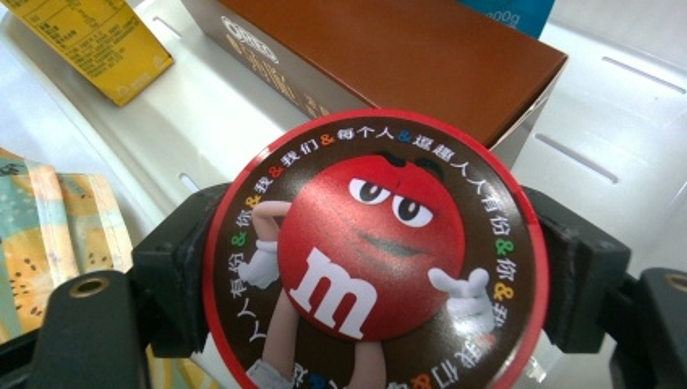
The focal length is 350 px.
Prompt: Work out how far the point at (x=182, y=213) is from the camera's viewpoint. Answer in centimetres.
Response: 8.1

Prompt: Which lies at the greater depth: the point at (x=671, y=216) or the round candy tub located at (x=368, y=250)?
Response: point at (x=671, y=216)

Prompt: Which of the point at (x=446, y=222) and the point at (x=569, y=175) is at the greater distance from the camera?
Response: point at (x=569, y=175)

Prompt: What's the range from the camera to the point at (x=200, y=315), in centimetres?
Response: 7.3

